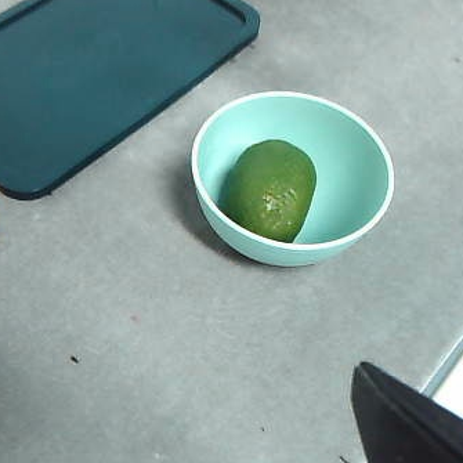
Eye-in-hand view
[INFO] required jaw opening for the avocado (cm): 5
[INFO] dist the avocado at (268, 190) to the flat dark tray at (78, 64) (cm): 20
